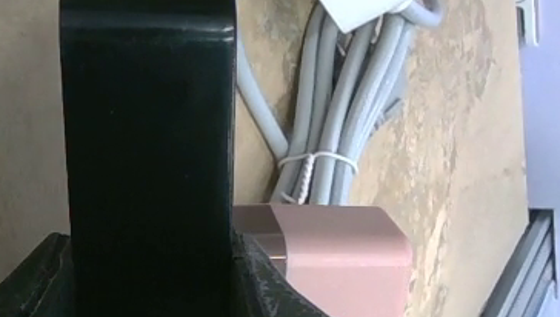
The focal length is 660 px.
distance from the spot at 233,305 to the spot at 553,288?
A: 103 centimeters
B: 65 centimeters
Answer:
B: 65 centimeters
Distance from camera: which is greater, the spot at 17,93 or the spot at 553,288?
A: the spot at 553,288
B: the spot at 17,93
Answer:
A: the spot at 553,288
Straight-line distance, the spot at 17,93 to the spot at 157,228?
A: 7 centimeters
B: 15 centimeters
Answer:
A: 7 centimeters
distance camera the spot at 157,228
A: 4 centimeters
B: 7 centimeters
C: 12 centimeters
Answer:
C: 12 centimeters
which one is more distant the spot at 406,254 or the spot at 279,166
A: the spot at 279,166
B: the spot at 406,254
Answer:
A: the spot at 279,166
Give me the depth of the spot at 233,305.
A: 13 centimeters
B: 24 centimeters
Answer:
A: 13 centimeters
